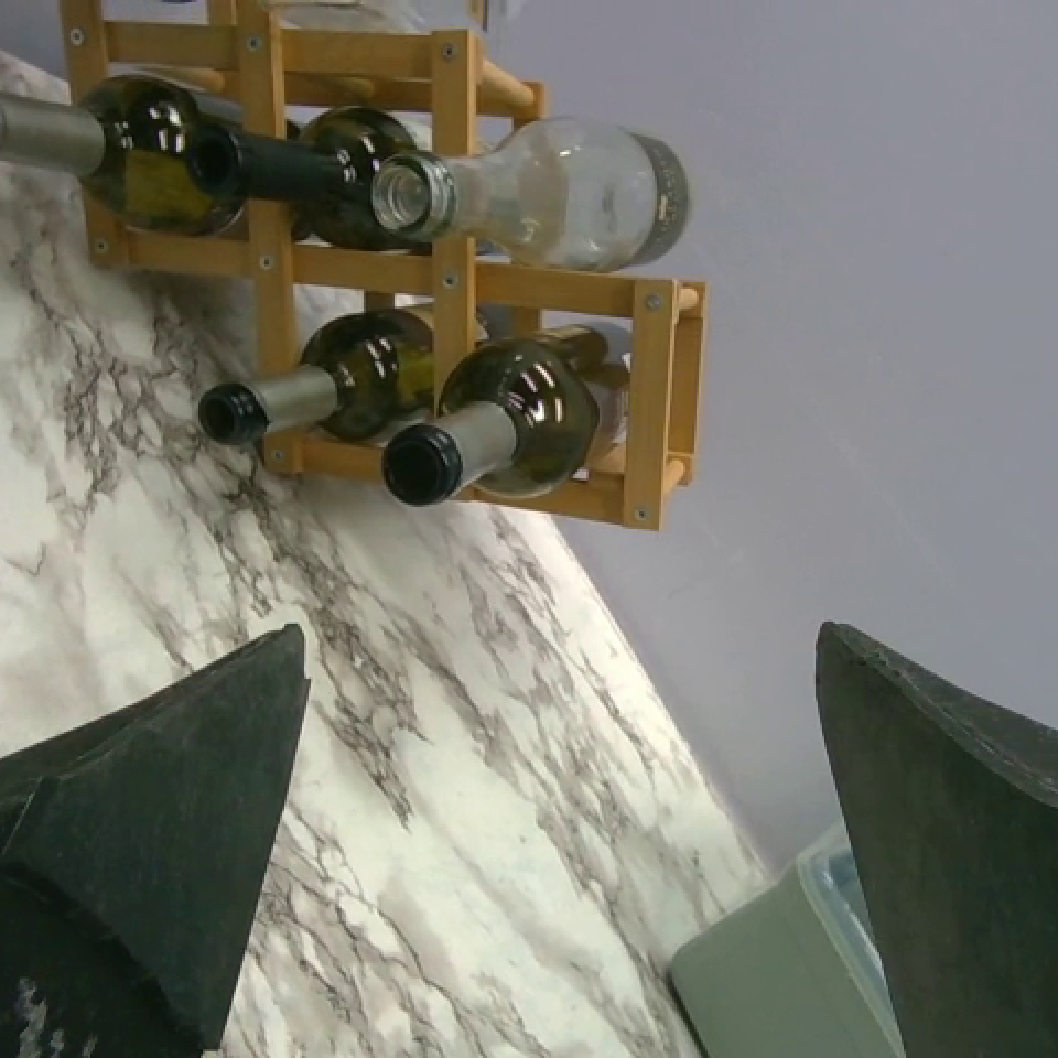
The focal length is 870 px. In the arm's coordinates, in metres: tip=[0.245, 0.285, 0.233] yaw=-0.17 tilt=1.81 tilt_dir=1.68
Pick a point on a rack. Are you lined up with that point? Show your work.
Rack: pixel (243, 56)
Going straight down, the gripper lands: below the picture
Gap right in the picture ≈ -0.182 m
Gap up in the picture ≈ 0.364 m
Picture right, in the arm's axes = (cos(yaw), sin(yaw)) = (cos(-0.17), sin(-0.17)) = (0.986, -0.169)
Picture up, in the arm's axes = (-sin(yaw), cos(yaw)) = (0.169, 0.986)
Move = gap right * picture right + gap up * picture up = -0.182 * (0.986, -0.169) + 0.364 * (0.169, 0.986) = (-0.118, 0.390) m
Target = tip + move = (0.245, 0.285) + (-0.118, 0.390) = (0.127, 0.675) m
Distance to move = sqrt((-0.118)^2 + 0.390^2) = 0.407 m
Lined up (within 0.02 m)? 0.407 >= 0.02, so no
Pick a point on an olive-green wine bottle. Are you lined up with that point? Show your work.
Olive-green wine bottle: pixel (122, 137)
Going straight down, the gripper lands: below the picture
Gap right in the picture ≈ -0.191 m
Gap up in the picture ≈ 0.323 m
Picture right, in the arm's axes = (cos(yaw), sin(yaw)) = (cos(-0.17), sin(-0.17)) = (0.986, -0.169)
Picture up, in the arm's axes = (-sin(yaw), cos(yaw)) = (0.169, 0.986)
Move = gap right * picture right + gap up * picture up = -0.191 * (0.986, -0.169) + 0.323 * (0.169, 0.986) = (-0.134, 0.351) m
Target = tip + move = (0.245, 0.285) + (-0.134, 0.351) = (0.111, 0.636) m
Distance to move = sqrt((-0.134)^2 + 0.351^2) = 0.376 m
Lined up (within 0.02 m)? 0.376 >= 0.02, so no
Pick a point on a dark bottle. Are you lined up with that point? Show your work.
Dark bottle: pixel (322, 170)
Going straight down, the gripper lands: below the picture
Gap right in the picture ≈ -0.115 m
Gap up in the picture ≈ 0.316 m
Picture right, in the arm's axes = (cos(yaw), sin(yaw)) = (cos(-0.17), sin(-0.17)) = (0.986, -0.169)
Picture up, in the arm's axes = (-sin(yaw), cos(yaw)) = (0.169, 0.986)
Move = gap right * picture right + gap up * picture up = -0.115 * (0.986, -0.169) + 0.316 * (0.169, 0.986) = (-0.060, 0.331) m
Target = tip + move = (0.245, 0.285) + (-0.060, 0.331) = (0.185, 0.616) m
Distance to move = sqrt((-0.060)^2 + 0.331^2) = 0.336 m
Lined up (within 0.02 m)? 0.336 >= 0.02, so no
